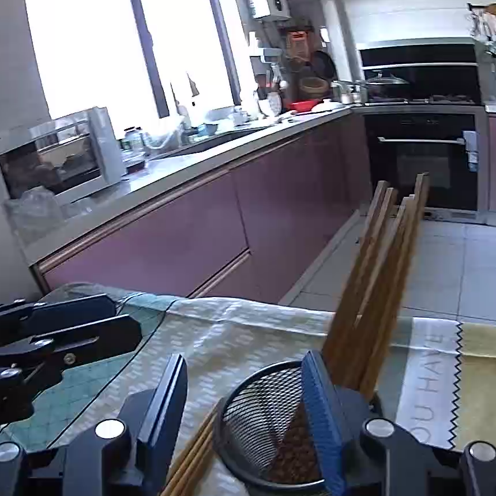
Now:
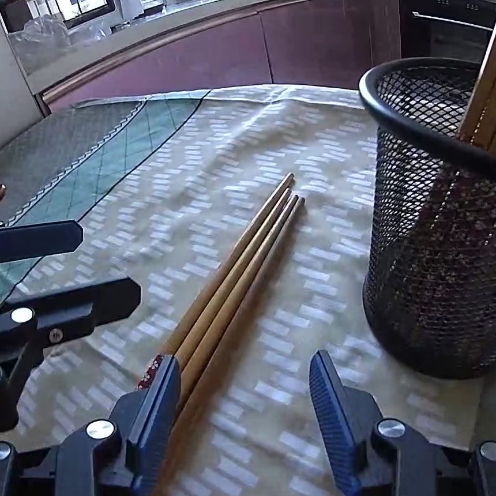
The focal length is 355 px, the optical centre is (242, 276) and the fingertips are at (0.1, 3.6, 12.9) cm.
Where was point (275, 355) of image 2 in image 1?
out of view
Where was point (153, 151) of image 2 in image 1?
[129, 361]
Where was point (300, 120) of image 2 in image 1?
[235, 343]
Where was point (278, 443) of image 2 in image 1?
out of view
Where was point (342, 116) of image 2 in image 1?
[266, 337]
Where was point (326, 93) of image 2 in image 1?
[258, 313]
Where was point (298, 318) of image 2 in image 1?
out of view
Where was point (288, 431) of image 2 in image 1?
out of view
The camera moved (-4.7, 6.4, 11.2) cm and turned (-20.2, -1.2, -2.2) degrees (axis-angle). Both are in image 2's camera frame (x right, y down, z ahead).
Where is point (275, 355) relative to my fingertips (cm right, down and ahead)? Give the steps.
Same point in image 1: out of view, so can't triangulate
Estimated depth ≈ 14.7 cm
Right of the camera = (x − centre x) × depth ÷ focal length = (275 − 242) × 14.7 ÷ 355 = 1.4 cm
Down from the camera = (y − centre y) × depth ÷ focal length = (355 − 276) × 14.7 ÷ 355 = 3.3 cm
Offset = (right, down, depth) − fingertips = (1.4, 3.3, 14.7) − (0.1, 3.6, 12.9) = (1.3, -0.3, 1.8) cm
Would closing now pinch that exact spot? no
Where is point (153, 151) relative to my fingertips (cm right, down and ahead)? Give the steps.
Same point in image 1: (129, 361)
Lens distortion: too large to triangulate
Estimated depth ≈ 29.7 cm
Right of the camera ≈ -8.0 cm
Down from the camera ≈ -11.2 cm
Offset = (right, down, depth) − fingertips = (-8.0, -11.2, 29.7) − (0.1, 3.6, 12.9) = (-8.1, -14.8, 16.8) cm
Would closing now pinch that exact spot? no
